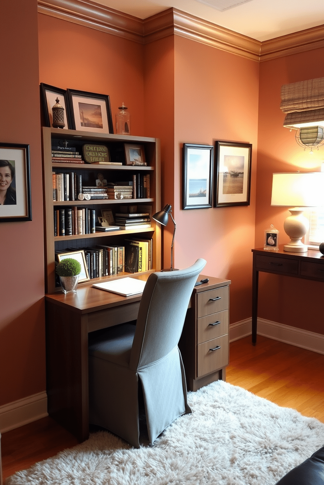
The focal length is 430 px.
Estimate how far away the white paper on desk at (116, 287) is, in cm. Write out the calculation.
Endpoints: (97, 283), (141, 292)
Real span: about 29.0 cm
Span in pixels = sqrt((141 - 97)^2 + (292 - 283)^2) = 45 px
Distance from the camera = focal length * real span / span in pixels = 430 * 29.0 / 45 = 277.1 cm
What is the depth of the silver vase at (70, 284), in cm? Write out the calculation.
Endpoints: (59, 277), (78, 277)
Real span: about 11.6 cm
Span in pixels = 78 - 59 = 19 px
Distance from the camera = focal length * real span / span in pixels = 430 * 11.6 / 19 = 262.5 cm
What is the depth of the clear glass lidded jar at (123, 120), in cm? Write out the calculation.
Endpoints: (122, 102), (123, 134)
Real span: about 23.3 cm
Span in pixels = sqrt((123 - 122)^2 + (134 - 102)^2) = 32 px
Distance from the camera = focal length * real span / span in pixels = 430 * 23.3 / 32 = 313.1 cm
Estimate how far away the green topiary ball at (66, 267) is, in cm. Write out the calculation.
Endpoints: (56, 267), (81, 267)
Real span: about 15.1 cm
Span in pixels = 81 - 56 = 25 px
Distance from the camera = focal length * real span / span in pixels = 430 * 15.1 / 25 = 259.7 cm
